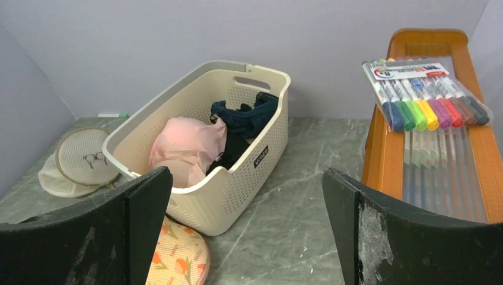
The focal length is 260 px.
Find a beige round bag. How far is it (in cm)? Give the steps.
Location: (78, 170)
Endpoints: (67, 133), (84, 195)
Span in pixels = √((84 − 67)² + (195 − 133)²) = 64 px
True span ≈ 16.0 cm
Depth = focal length × true span ÷ span in pixels = 260 × 16.0 ÷ 64 = 65.0 cm
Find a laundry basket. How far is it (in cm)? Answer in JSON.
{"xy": [206, 206], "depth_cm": 44.5}
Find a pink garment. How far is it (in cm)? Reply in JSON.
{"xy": [189, 143], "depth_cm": 57.2}
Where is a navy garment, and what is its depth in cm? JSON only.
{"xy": [247, 120], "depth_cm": 62.6}
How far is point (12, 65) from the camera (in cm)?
75.4
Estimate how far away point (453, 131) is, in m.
0.276
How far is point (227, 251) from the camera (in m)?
0.518
